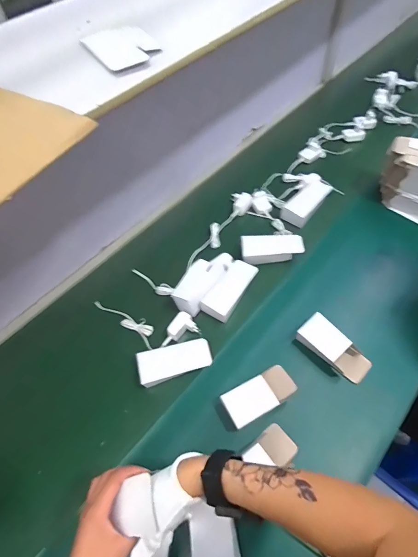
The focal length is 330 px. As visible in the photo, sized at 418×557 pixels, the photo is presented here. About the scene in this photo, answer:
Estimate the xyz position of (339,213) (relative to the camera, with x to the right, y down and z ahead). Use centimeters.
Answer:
(34.8, -17.4, 87.2)

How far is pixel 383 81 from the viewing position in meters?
1.228

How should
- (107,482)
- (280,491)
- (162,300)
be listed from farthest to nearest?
(162,300) > (107,482) > (280,491)

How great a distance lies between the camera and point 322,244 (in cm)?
83.0

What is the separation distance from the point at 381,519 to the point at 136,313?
777 millimetres

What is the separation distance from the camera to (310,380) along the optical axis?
66.5 centimetres

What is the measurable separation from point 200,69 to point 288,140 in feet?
1.861

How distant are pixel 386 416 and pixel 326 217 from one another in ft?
1.620

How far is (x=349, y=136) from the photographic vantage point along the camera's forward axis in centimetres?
106.8

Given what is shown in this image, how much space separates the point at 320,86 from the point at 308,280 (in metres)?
0.921

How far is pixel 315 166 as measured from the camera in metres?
1.015

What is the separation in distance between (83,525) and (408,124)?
4.343ft

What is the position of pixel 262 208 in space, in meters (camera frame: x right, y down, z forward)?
(0.149, -0.197, 0.916)

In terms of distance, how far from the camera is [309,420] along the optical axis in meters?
0.631

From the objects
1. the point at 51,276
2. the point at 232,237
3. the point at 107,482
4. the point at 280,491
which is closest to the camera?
the point at 280,491

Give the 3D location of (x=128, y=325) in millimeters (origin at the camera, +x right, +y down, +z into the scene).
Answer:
(-183, 106, 743)

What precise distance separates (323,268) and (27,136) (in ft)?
2.146

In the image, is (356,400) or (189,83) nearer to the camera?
(356,400)

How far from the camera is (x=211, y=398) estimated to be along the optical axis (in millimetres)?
647

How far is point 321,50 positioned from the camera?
45.78 inches

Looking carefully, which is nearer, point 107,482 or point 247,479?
point 247,479

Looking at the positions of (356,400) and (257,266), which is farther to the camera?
(257,266)

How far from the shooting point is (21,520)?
1.971 feet
